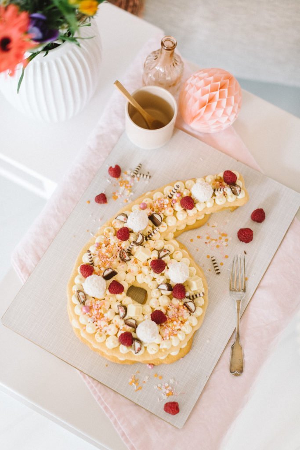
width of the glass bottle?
Approx. 58mm
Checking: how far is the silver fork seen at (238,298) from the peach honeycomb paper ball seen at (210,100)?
Approx. 283mm
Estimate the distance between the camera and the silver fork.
Approx. 866mm
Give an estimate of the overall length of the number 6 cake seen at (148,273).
Approx. 313mm
